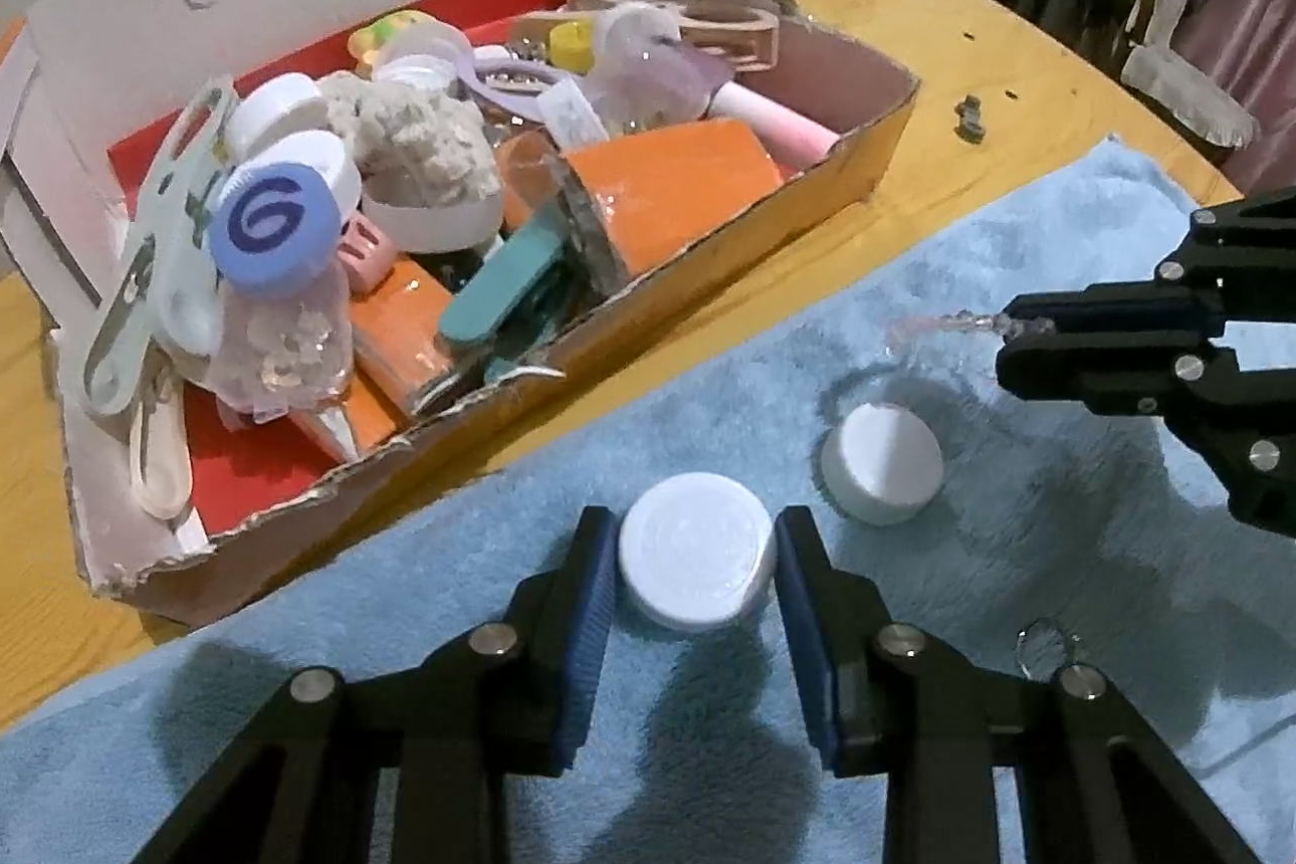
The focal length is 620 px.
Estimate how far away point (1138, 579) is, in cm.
14.8
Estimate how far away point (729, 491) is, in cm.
11.8
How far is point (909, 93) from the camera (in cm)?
18.3
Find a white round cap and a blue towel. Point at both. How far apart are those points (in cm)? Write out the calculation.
White round cap: pixel (699, 563), depth: about 11.2 cm
Blue towel: pixel (426, 575), depth: about 12.8 cm
Gap in the image plane: about 6.4 cm
Depth gap = 12.8 - 11.2 = 1.6 cm
Distance = sqrt(gap in the image plane^2 + depth gap^2) = sqrt(6.4^2 + 1.6^2) = 6.6 cm
